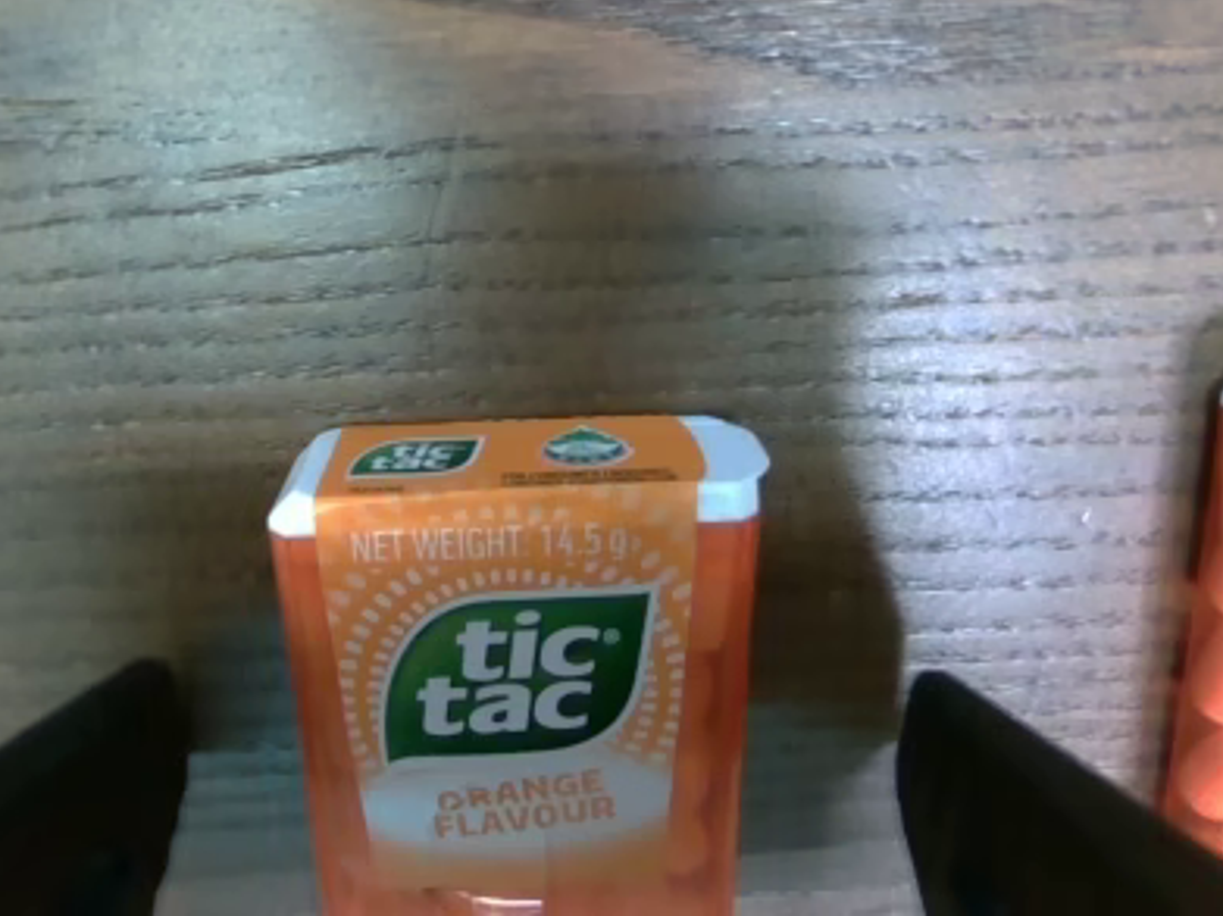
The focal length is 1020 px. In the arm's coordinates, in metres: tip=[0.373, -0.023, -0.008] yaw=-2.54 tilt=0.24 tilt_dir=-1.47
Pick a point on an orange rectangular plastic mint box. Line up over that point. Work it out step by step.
Orange rectangular plastic mint box: at (517, 667)
Going straight down, the gripper lands at: (521, 731)
Error right in the image ≈ -0.001 m
Error up in the image ≈ 0.016 m
Image right, in the arm's axes = (cos(yaw), sin(yaw)) = (cos(-2.54), sin(-2.54)) = (-0.824, -0.566)
Image up, in the arm's axes = (-sin(yaw), cos(yaw)) = (0.566, -0.824)
Move = error right × image right + error up × image up = -0.001 × (-0.824, -0.566) + 0.016 × (0.566, -0.824) = (0.010, -0.013) m
Goal = tip + move = (0.373, -0.023) + (0.010, -0.013) = (0.383, -0.036) m
Length of the move = √(0.010² + (-0.013)²) = 0.016 m
Lined up before the move (within 0.02 m)? 0.016 < 0.02, so yes
